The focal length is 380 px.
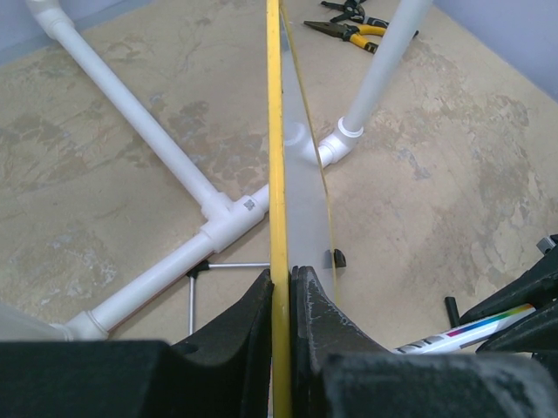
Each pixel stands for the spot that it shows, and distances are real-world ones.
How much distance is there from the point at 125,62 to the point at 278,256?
18.42 inches

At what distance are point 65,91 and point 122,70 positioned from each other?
7.1 cm

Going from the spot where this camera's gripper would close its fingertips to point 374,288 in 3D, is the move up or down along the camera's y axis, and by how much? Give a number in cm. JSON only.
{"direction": "down", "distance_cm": 6.8}

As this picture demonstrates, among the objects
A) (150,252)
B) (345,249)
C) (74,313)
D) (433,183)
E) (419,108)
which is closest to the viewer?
(74,313)

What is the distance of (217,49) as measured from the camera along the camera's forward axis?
54.2 centimetres

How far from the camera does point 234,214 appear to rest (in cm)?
40.5

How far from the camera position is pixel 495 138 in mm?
571

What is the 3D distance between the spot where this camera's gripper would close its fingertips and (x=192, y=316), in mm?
263

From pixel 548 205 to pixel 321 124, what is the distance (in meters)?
0.37

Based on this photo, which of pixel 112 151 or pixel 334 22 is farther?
pixel 334 22

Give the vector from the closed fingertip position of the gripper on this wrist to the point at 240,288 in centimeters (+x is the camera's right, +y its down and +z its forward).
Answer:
(-4.5, 5.9, 25.5)

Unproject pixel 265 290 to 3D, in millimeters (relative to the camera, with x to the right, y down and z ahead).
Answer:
(-4, 26, 120)

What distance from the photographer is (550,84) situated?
684 mm

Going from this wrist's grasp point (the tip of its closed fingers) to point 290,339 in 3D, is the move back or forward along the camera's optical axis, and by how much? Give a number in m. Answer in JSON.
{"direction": "back", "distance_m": 0.030}

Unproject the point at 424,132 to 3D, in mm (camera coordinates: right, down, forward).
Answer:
(219, -115, 547)

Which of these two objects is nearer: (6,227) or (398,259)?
(6,227)

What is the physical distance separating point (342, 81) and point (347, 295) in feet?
1.06

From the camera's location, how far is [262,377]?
0.11 m

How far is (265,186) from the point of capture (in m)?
0.43

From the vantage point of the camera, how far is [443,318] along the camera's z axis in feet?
1.40

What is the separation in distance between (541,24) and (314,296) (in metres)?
0.79

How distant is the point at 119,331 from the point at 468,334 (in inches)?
12.35

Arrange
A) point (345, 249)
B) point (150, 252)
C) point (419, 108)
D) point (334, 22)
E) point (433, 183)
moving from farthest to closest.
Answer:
point (334, 22) > point (419, 108) > point (433, 183) > point (345, 249) > point (150, 252)

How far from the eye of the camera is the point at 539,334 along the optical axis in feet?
0.58

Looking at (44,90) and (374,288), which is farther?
(44,90)

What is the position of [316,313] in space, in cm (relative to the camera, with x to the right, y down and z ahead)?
(1.0, 2.8, 9.8)

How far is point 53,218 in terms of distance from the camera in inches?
15.80
